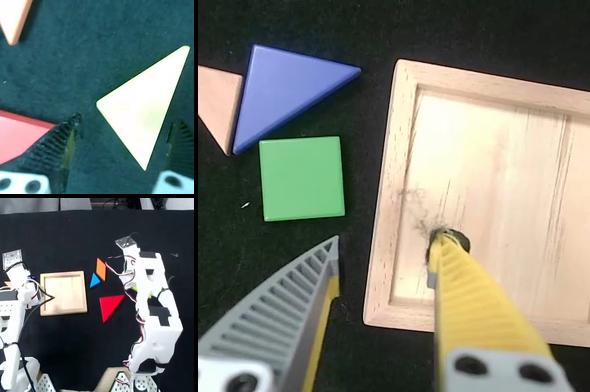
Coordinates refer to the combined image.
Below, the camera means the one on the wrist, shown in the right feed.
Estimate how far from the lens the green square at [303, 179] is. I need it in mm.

approximately 158 millimetres

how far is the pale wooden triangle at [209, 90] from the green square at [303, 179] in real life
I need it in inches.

approximately 2.2 inches

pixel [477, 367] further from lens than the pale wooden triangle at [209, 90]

no

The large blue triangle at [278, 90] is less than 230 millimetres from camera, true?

yes

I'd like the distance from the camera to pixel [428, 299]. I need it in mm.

approximately 174 millimetres

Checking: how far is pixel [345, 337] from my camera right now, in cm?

approximately 17.0 centimetres

